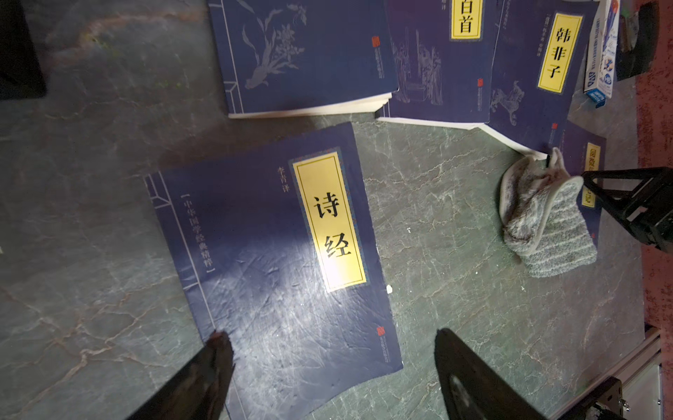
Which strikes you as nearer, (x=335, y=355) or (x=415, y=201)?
(x=335, y=355)

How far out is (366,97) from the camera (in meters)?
0.187

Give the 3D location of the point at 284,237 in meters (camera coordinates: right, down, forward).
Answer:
(-0.034, 0.018, 0.161)

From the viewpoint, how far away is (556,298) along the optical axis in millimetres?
345

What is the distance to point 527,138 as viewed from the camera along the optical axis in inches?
11.58

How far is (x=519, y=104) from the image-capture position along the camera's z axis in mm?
292

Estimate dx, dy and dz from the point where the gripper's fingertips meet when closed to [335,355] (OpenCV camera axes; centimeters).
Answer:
(0.1, 5.4, 8.3)

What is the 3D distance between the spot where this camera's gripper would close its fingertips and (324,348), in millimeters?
94

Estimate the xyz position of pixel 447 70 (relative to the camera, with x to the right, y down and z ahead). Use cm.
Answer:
(11.6, -13.2, 24.1)

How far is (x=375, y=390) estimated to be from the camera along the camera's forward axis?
0.737 ft

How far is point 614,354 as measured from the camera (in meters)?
0.417

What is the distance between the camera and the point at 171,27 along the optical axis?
0.161 metres

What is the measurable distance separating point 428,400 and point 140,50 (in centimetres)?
38.0

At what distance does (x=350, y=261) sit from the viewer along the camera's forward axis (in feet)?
0.558

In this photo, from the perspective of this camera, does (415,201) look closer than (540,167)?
Yes

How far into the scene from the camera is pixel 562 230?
278 mm

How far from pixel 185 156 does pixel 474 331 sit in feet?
1.103

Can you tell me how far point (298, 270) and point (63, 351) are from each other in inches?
5.65

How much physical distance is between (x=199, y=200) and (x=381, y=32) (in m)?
0.178

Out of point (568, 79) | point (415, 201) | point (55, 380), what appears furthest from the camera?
point (568, 79)

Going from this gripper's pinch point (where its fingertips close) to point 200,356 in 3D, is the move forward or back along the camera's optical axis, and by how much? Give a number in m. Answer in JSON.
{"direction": "back", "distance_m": 0.017}

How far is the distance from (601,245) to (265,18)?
22.93 inches

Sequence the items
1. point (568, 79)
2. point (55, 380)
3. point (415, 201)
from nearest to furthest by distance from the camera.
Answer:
point (55, 380)
point (415, 201)
point (568, 79)

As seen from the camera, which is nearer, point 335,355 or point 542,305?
point 335,355

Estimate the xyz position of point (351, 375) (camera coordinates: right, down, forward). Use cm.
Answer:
(1.3, 12.2, 18.4)

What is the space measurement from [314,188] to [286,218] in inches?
1.05

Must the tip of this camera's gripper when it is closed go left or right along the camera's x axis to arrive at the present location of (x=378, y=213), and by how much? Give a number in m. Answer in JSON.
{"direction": "right", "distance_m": 0.042}
